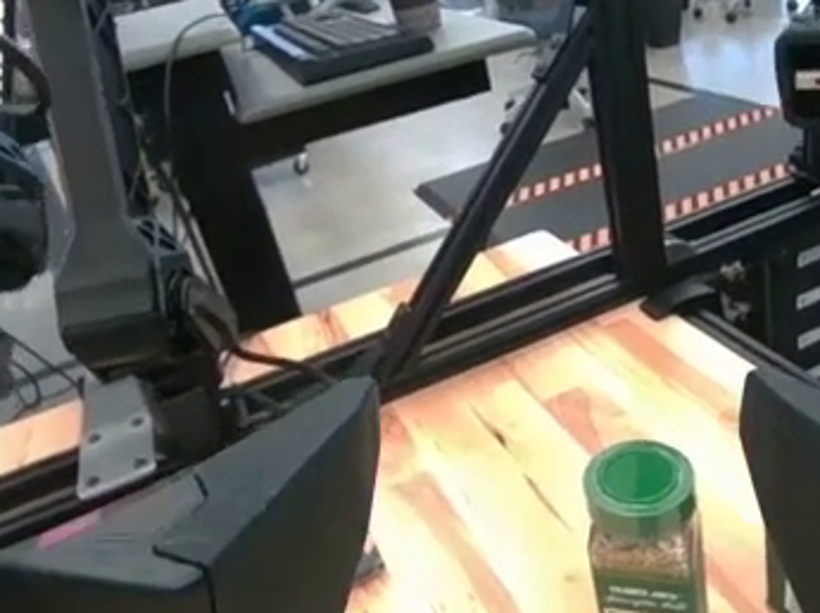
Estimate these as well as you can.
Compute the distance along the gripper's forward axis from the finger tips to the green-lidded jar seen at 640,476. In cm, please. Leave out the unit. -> 16.9
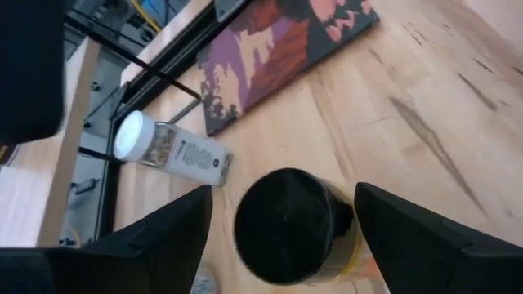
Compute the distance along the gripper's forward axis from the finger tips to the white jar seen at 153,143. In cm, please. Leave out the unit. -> 11.3
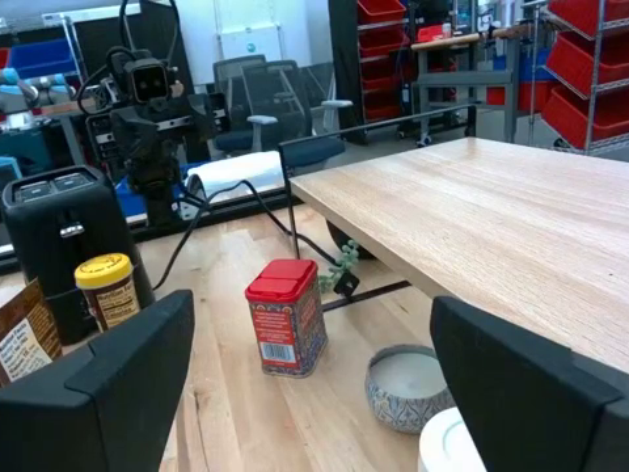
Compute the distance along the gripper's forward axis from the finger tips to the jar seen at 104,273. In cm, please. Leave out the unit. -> 23.6
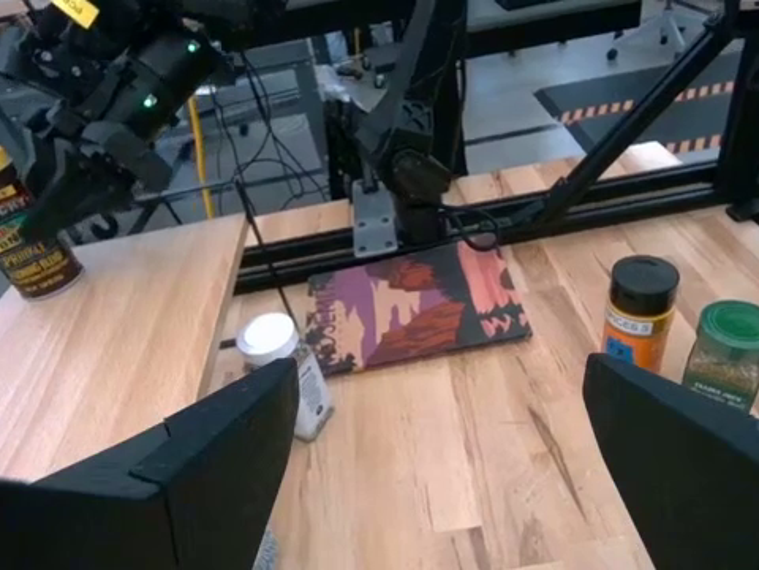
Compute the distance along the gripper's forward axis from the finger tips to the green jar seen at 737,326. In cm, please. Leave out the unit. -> 19.3
